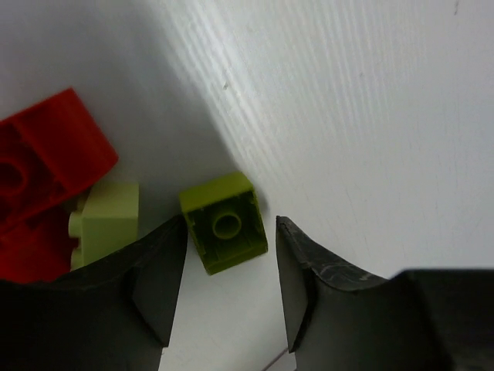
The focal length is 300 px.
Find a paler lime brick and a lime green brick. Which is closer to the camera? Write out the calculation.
Paler lime brick: at (108, 220), depth ≈ 11.0 cm
Lime green brick: at (225, 226), depth ≈ 14.4 cm
Compare the depths: 11.0 < 14.4
Closer: paler lime brick
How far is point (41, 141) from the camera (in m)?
0.10
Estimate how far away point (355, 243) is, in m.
0.20
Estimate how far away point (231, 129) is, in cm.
14.1
